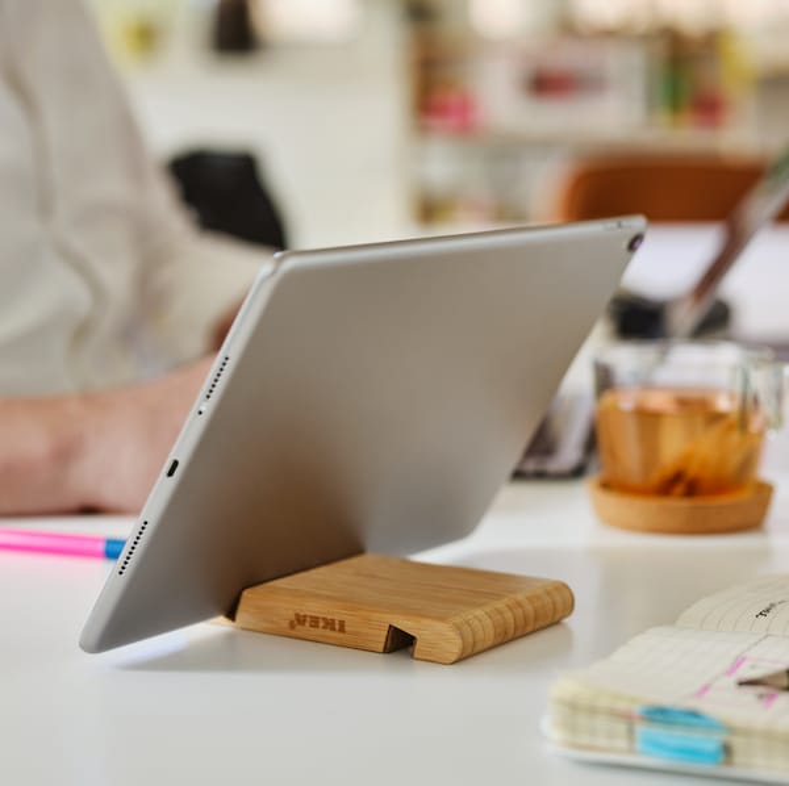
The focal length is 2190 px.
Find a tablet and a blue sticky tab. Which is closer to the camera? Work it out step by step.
Tablet: at (360, 410), depth: about 86.9 cm
Blue sticky tab: at (680, 736), depth: about 70.0 cm
Depths: 70.0 < 86.9
Closer to the camera: blue sticky tab
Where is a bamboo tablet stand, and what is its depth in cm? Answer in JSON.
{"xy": [403, 606], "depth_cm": 85.0}
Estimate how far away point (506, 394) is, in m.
0.97
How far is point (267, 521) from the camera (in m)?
0.87
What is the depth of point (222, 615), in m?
0.88
